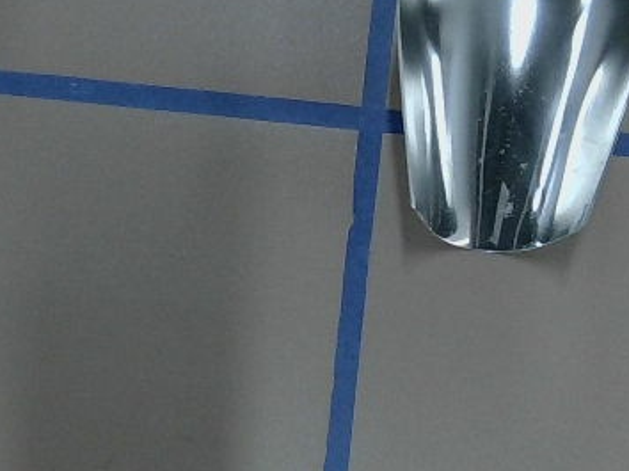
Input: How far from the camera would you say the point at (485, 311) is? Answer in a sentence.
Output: The camera is separated from the point at (485, 311) by 13.3 in.
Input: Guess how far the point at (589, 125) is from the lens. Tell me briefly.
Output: The scene depth at the point at (589, 125) is 12.1 in.
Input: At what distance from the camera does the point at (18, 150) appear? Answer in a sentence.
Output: Relative to the camera, the point at (18, 150) sits at a depth of 13.6 in.
